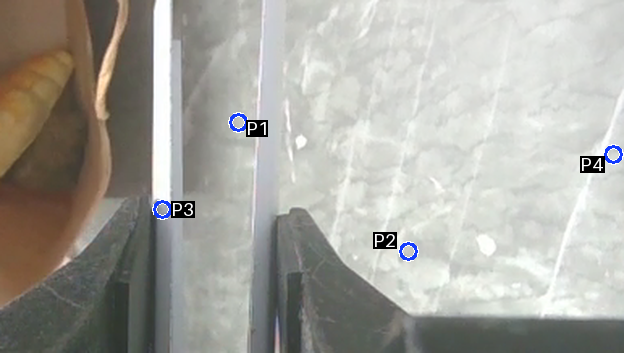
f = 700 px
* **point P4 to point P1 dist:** 0.214 metres
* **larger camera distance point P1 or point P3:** Point P1
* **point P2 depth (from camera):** 0.287 metres
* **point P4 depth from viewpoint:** 0.210 metres
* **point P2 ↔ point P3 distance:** 0.168 metres
